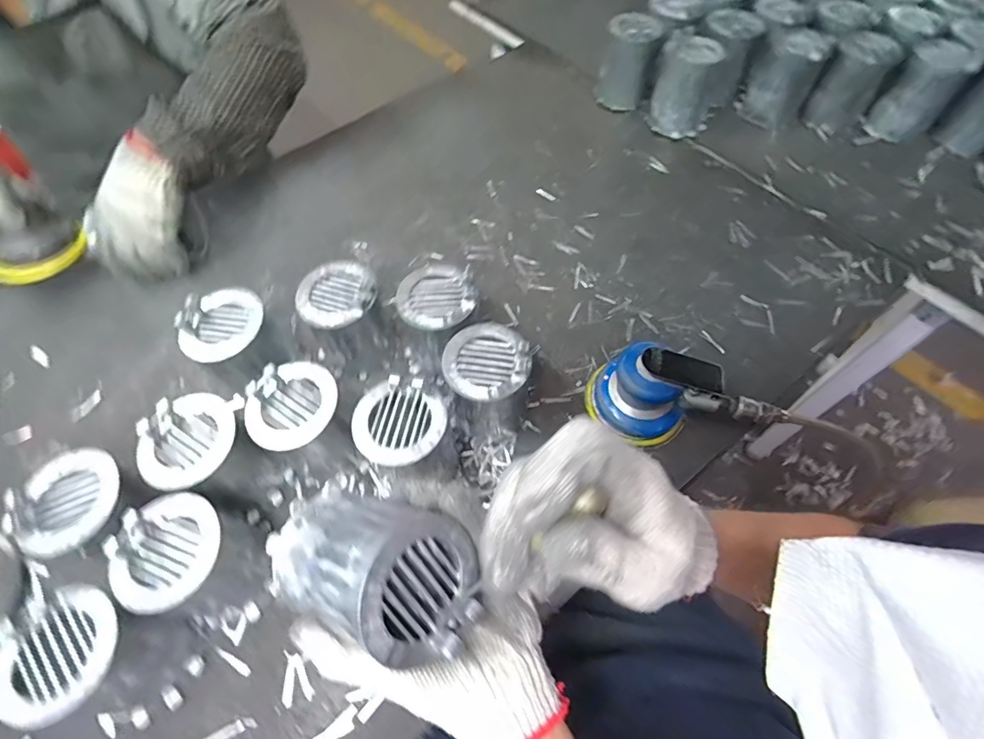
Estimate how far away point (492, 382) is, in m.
0.477
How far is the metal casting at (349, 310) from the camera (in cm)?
57.1
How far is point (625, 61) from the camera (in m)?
0.786
